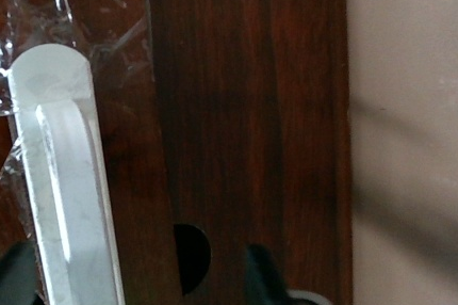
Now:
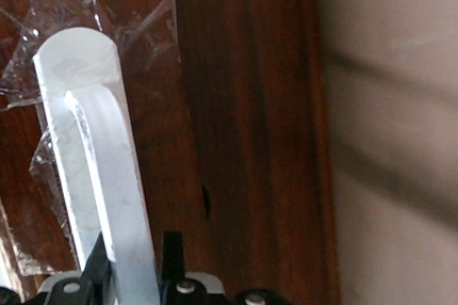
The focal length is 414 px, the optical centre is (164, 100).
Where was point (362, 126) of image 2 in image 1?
[394, 174]
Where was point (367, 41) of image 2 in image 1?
[408, 77]
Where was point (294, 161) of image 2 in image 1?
[311, 208]
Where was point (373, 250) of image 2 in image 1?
out of view
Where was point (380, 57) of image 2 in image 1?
[423, 97]
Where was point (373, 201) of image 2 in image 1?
[401, 261]
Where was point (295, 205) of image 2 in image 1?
[309, 257]
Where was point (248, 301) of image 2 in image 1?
on the gripper
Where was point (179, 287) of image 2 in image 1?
on the gripper
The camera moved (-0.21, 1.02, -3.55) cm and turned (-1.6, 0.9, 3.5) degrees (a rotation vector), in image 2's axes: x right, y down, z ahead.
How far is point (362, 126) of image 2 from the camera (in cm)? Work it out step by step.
Match in image 1: (394, 174)
Lens distortion: small
With the camera's turn undone = (394, 174) rotated by (1.6, -0.9, -3.5) degrees = (388, 148)
Shift in x = 388 − 362 = 26 px
Pixels from centre = 388 − 164 = 224 px
Depth = (focal length × move right − pixels from centre × move ahead) ÷ shift = (414 × (-0.21) − 224 × (-3.55)) ÷ 26 = (-86.94 − (-795.2)) ÷ 26 = 708.26 ÷ 26 = 27.2 cm
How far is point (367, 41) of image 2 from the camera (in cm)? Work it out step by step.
Match in image 1: (408, 77)
Lens distortion: small
With the camera's turn undone = (408, 77) rotated by (1.6, -0.9, -3.5) degrees = (398, 51)
Shift in x = 398 − 367 = 31 px
Pixels from centre = 398 − 164 = 234 px
Depth = (focal length × move right − pixels from centre × move ahead) ÷ shift = (414 × (-0.21) − 234 × (-3.55)) ÷ 31 = (-86.94 − (-830.7)) ÷ 31 = 743.76 ÷ 31 = 24.0 cm
